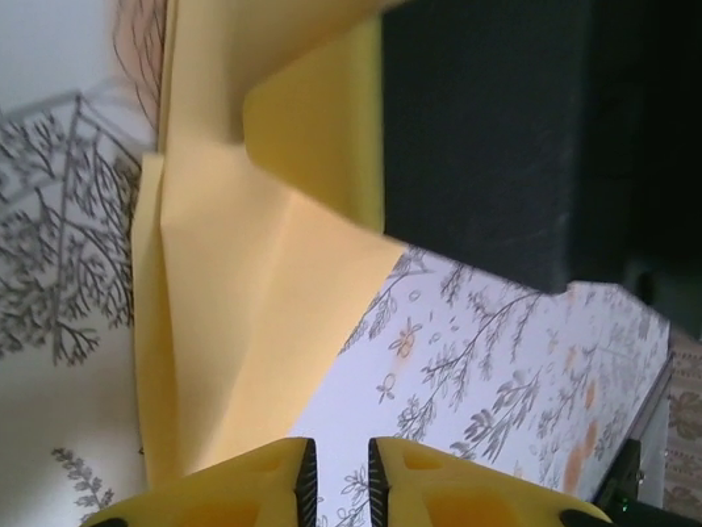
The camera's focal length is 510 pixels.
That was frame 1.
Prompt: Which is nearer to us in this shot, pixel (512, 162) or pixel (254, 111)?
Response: pixel (512, 162)

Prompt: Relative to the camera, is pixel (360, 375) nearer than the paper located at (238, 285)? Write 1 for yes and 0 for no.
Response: 0

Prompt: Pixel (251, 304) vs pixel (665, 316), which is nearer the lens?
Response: pixel (665, 316)

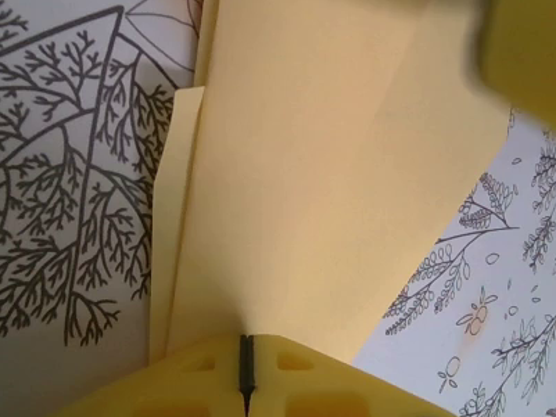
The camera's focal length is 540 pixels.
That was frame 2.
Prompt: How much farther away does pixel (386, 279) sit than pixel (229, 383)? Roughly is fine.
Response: 5 cm

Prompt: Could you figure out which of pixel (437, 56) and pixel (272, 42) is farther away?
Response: pixel (437, 56)

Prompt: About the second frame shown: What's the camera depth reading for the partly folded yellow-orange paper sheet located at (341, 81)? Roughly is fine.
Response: 10 cm

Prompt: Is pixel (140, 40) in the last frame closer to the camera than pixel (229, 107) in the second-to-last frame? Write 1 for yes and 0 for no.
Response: 1

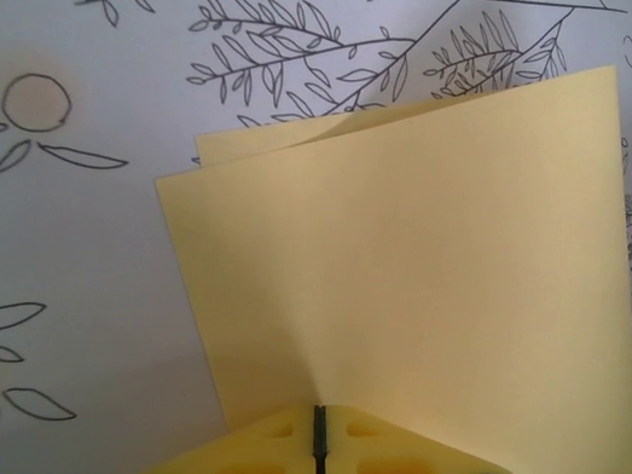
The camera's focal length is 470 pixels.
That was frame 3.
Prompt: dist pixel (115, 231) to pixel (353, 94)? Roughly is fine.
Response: 5 cm

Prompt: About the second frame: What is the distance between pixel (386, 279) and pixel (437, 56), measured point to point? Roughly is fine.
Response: 5 cm

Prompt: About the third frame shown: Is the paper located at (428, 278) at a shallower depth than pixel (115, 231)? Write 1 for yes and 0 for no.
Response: 0

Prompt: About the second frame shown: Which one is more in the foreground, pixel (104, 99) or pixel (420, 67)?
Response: pixel (104, 99)

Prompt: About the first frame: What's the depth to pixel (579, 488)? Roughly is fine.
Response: 37 cm

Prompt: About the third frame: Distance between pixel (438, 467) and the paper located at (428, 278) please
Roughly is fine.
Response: 4 cm

